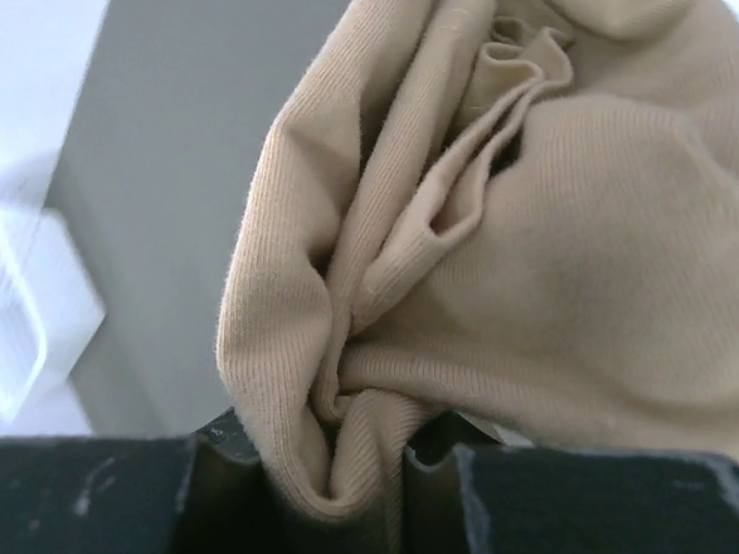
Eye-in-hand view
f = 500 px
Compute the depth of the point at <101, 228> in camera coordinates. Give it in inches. ~26.9 in
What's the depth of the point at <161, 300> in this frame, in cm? ~62.3 cm
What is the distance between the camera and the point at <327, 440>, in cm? ~8.4 cm
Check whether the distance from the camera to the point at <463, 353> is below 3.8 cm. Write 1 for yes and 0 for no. 0
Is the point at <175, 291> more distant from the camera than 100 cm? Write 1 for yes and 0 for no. 0
